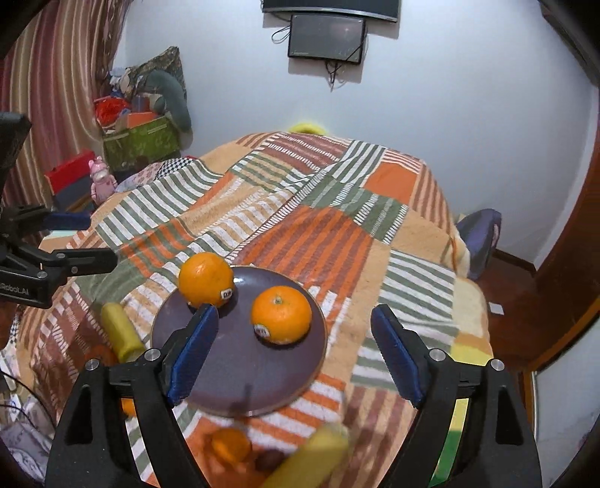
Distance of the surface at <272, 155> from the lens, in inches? 21.5 in.
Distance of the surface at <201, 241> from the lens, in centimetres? 33.5 cm.
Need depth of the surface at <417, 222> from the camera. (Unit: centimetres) 44.1 cm.
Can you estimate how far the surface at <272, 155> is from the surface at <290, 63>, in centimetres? 94.8 cm.
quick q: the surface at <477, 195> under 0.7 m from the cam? No.
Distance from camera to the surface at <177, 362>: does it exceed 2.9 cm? Yes.
